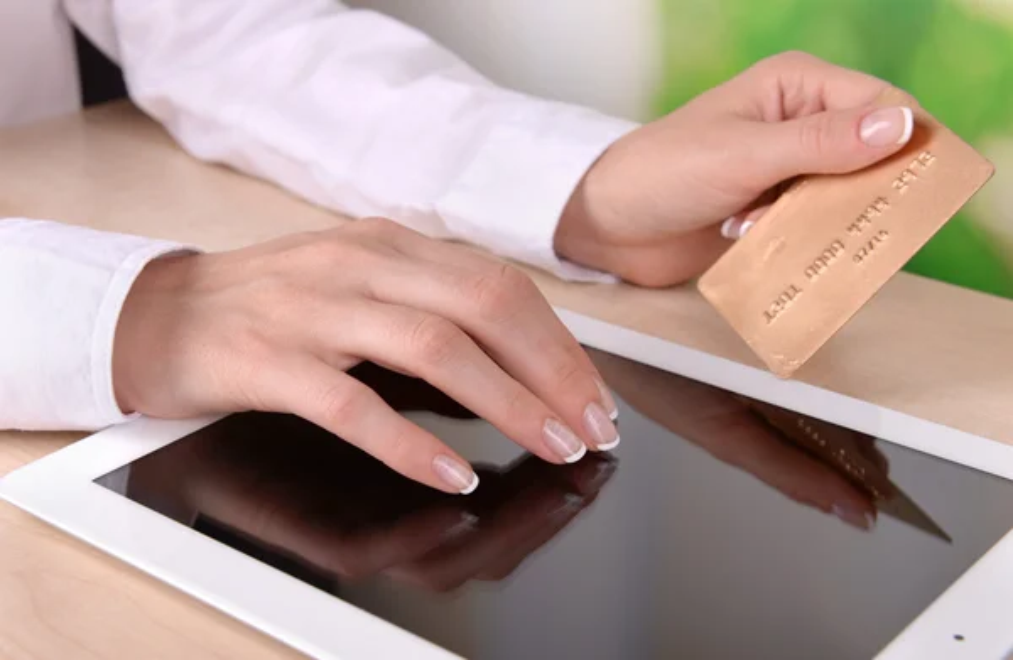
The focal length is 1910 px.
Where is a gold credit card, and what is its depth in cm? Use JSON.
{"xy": [838, 243], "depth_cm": 53.3}
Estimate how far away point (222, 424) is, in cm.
53.8
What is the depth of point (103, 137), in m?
0.79
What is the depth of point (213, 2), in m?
0.77
